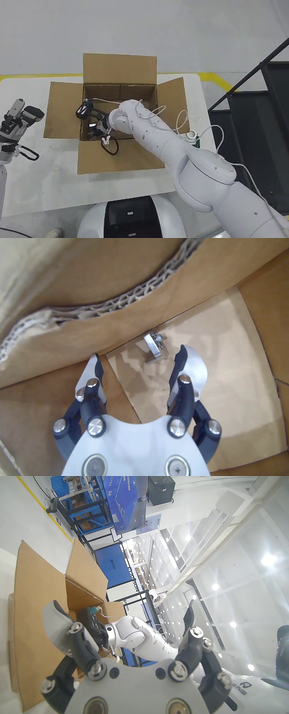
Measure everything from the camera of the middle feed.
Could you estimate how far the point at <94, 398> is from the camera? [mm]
77 mm
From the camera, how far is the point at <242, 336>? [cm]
13.8 cm
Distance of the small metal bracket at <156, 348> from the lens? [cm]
13.5 cm
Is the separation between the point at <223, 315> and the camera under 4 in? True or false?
False
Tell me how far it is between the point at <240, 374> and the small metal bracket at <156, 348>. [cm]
13.0 cm
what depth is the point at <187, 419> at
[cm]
6.3 cm
